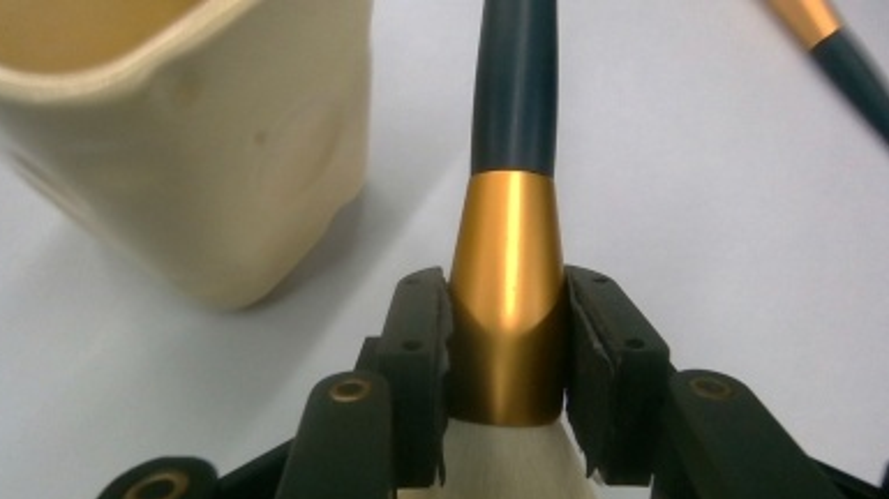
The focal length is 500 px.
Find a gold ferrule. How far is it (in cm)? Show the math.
Position in the image: (506, 269)
Endpoints: (506, 423), (511, 172)
Span in pixels = sqrt((511 - 506)^2 + (423 - 172)^2) = 251 px
True span ≈ 3.9 cm
Depth = focal length * true span / span in pixels = 500 * 3.9 / 251 = 7.8 cm
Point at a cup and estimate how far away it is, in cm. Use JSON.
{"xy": [174, 109], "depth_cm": 8.1}
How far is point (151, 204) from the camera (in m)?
0.10
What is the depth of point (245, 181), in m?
0.11
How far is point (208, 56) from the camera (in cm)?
8.0
